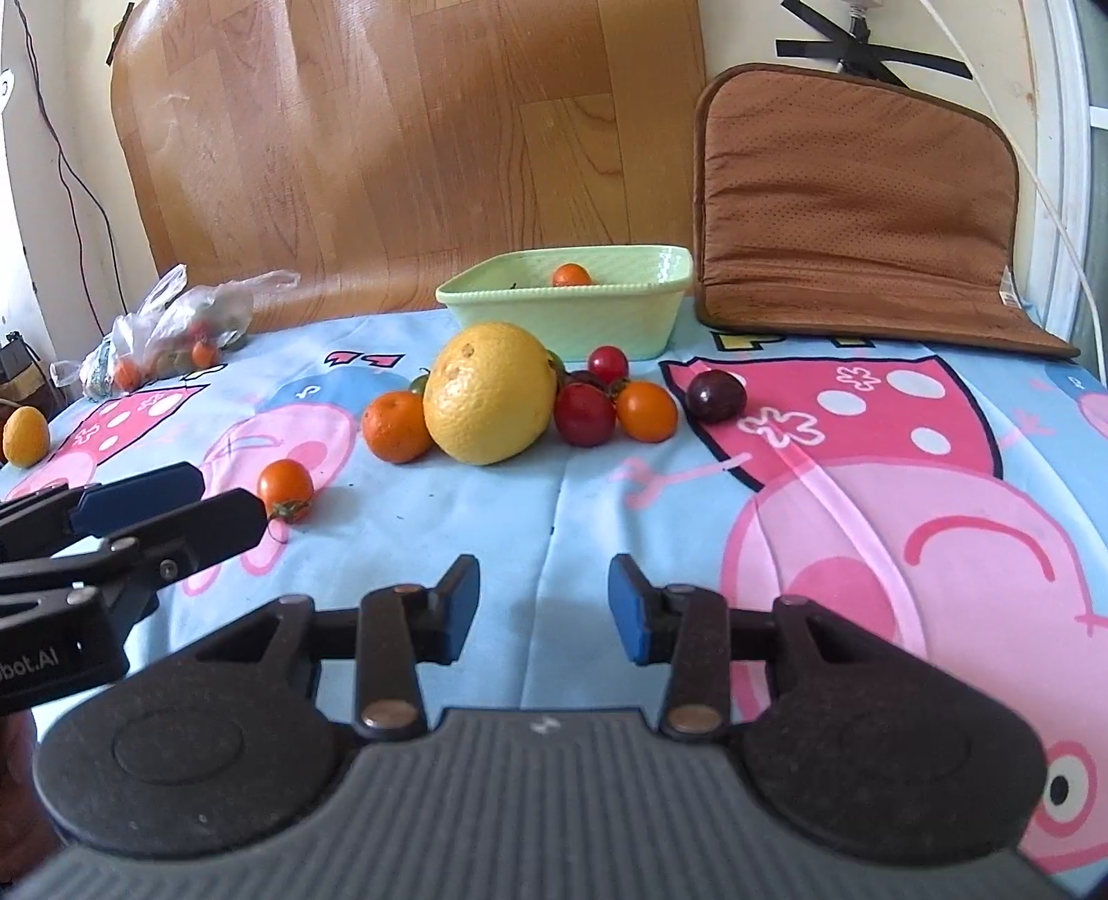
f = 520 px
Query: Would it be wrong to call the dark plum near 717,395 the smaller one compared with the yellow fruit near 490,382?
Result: no
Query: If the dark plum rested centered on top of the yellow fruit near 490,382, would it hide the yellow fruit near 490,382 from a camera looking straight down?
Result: no
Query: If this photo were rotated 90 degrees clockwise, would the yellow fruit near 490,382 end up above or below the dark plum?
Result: above
